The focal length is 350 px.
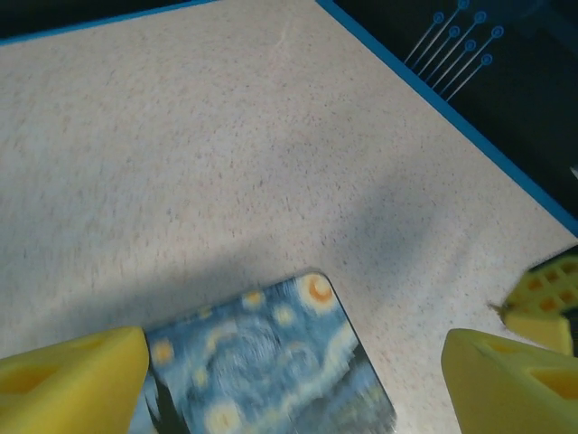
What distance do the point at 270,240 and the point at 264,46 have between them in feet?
1.069

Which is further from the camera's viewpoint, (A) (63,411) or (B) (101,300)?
(B) (101,300)

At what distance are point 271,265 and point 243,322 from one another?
0.385 ft

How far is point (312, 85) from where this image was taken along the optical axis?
1.723 ft

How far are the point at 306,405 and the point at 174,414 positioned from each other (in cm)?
8.3

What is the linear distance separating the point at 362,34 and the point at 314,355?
0.634 m

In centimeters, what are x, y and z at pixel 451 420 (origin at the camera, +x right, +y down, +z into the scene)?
(15.9, 20.0, 34.1)

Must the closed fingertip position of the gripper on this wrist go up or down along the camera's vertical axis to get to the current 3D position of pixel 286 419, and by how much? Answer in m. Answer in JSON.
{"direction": "down", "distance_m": 0.093}

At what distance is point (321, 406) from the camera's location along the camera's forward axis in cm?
23.1

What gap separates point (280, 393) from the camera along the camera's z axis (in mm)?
225

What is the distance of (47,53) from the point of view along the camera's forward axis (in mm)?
380

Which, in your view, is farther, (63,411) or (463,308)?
(463,308)

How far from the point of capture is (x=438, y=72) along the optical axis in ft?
2.144

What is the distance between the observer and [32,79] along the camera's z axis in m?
0.358

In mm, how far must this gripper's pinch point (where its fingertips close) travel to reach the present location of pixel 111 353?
44

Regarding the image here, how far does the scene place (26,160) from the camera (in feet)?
1.033

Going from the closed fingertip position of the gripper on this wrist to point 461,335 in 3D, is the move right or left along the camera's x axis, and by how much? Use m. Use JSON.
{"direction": "right", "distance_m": 0.040}

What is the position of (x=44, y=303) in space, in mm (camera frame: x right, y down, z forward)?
(-187, 66, 266)

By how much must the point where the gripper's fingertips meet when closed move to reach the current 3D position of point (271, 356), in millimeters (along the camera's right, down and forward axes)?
(-13, 60, 142)

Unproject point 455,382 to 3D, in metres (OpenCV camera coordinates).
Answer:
(0.041, 0.041, 0.086)

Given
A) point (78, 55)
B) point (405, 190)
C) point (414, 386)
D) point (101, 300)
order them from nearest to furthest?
point (101, 300) → point (414, 386) → point (78, 55) → point (405, 190)

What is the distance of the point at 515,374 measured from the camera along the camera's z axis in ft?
0.214

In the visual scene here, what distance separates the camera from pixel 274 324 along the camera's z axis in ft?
0.808

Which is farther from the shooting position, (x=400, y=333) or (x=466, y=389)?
(x=400, y=333)

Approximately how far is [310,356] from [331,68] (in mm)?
470

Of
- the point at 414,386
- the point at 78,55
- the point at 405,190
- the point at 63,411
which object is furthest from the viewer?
the point at 405,190

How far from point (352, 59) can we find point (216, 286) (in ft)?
1.553
